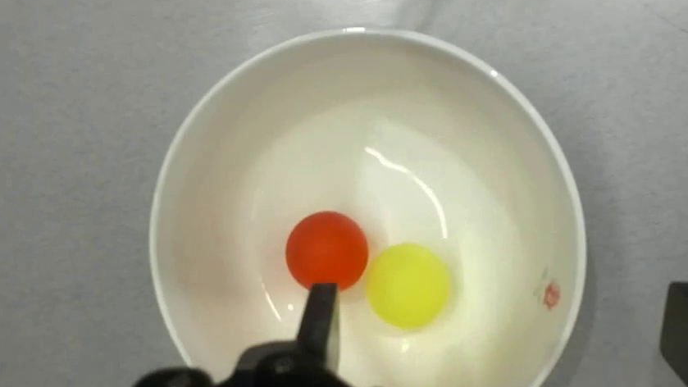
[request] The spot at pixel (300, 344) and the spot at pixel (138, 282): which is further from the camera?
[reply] In terms of distance to the camera, between the spot at pixel (300, 344) and the spot at pixel (138, 282) the larger belongs to the spot at pixel (138, 282).
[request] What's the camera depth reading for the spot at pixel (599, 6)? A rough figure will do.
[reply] The spot at pixel (599, 6) sits 28 cm from the camera.
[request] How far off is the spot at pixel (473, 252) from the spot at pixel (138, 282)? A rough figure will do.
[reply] From the spot at pixel (138, 282) to the spot at pixel (473, 252) it is 19 cm.
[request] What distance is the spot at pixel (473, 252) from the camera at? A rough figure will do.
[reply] From the lens, the spot at pixel (473, 252) is about 29 cm away.
